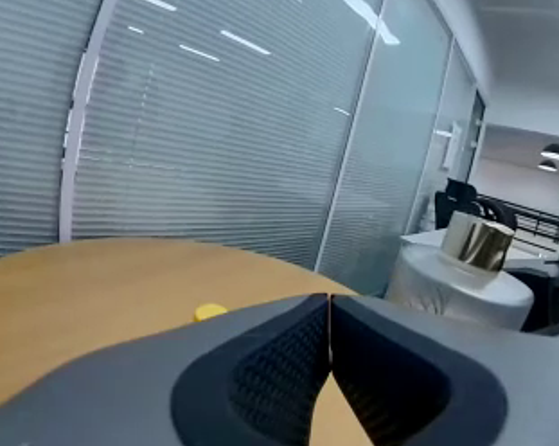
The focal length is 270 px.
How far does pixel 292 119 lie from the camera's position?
1.022 meters

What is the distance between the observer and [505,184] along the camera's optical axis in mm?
3525

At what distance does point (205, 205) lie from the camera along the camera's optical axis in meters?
0.953

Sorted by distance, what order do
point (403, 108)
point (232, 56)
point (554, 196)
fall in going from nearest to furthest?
point (232, 56), point (403, 108), point (554, 196)

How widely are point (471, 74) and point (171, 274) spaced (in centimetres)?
316.3

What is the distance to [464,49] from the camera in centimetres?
180.3

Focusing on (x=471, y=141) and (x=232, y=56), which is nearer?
(x=232, y=56)

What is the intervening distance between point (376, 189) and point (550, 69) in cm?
358.4

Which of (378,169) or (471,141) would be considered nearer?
(378,169)

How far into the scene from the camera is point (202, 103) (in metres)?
0.793

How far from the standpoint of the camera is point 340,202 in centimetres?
141.5

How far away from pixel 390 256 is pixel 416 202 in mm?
502

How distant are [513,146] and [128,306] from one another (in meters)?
5.048

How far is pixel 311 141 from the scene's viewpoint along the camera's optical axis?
113.3 cm

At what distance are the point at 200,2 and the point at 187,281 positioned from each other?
78.0cm

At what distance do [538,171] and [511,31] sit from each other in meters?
2.346

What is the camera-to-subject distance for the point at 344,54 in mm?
1037

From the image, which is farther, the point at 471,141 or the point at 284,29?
the point at 471,141

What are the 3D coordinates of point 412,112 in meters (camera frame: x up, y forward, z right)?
(0.730, 1.574, 0.890)

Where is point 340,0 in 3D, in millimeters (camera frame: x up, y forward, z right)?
(950, 901, 234)

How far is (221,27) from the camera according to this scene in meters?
0.713

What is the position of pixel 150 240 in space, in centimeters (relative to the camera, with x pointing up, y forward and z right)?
(-6.2, 84.5, -40.2)

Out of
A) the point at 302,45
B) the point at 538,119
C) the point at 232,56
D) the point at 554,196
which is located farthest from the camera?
the point at 554,196
